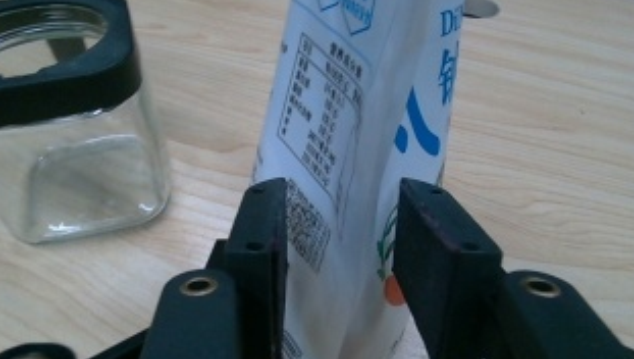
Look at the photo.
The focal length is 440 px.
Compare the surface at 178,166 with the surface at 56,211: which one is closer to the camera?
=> The surface at 56,211.
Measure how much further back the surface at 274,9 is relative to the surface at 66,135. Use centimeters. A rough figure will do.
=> 22 centimetres.
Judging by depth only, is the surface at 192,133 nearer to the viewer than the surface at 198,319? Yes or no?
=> No.
